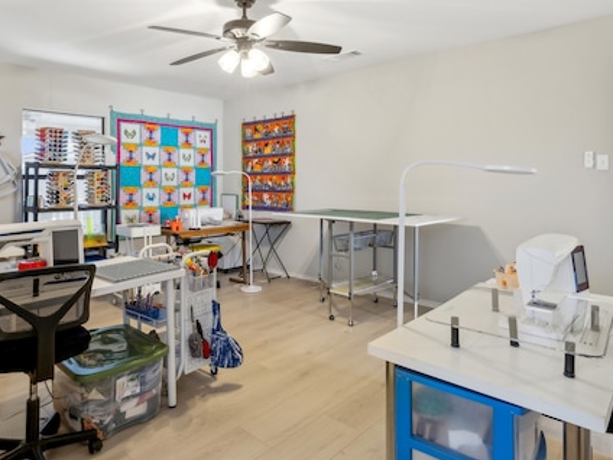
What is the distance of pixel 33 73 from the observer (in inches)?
161

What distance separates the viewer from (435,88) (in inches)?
156

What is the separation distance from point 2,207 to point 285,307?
9.54ft

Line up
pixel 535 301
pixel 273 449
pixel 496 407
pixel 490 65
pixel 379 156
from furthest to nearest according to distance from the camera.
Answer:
pixel 379 156 → pixel 490 65 → pixel 273 449 → pixel 535 301 → pixel 496 407

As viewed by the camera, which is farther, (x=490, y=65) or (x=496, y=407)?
(x=490, y=65)

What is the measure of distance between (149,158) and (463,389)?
15.3 feet

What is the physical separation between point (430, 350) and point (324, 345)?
1.94 meters

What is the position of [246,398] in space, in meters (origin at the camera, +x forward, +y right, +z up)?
(2.41, -0.34, -0.94)

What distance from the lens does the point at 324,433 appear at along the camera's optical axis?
2.12m

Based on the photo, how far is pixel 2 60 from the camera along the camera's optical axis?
150 inches

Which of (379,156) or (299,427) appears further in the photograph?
(379,156)

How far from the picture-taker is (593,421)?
1.01 m

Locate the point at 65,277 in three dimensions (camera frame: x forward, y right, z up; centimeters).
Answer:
(169, -98, -19)

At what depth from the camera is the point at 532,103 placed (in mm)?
3500

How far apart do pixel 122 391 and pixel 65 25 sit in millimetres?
2631

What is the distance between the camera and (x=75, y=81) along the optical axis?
14.4 feet

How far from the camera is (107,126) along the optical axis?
4.67 m

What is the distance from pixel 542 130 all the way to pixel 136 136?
13.5 ft

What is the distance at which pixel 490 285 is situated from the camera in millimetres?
2058

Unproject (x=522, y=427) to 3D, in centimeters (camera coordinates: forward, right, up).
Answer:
(118, 57, -52)

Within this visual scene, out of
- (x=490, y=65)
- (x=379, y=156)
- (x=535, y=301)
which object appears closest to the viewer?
(x=535, y=301)

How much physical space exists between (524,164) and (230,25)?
2.56 m

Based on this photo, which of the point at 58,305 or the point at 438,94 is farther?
the point at 438,94
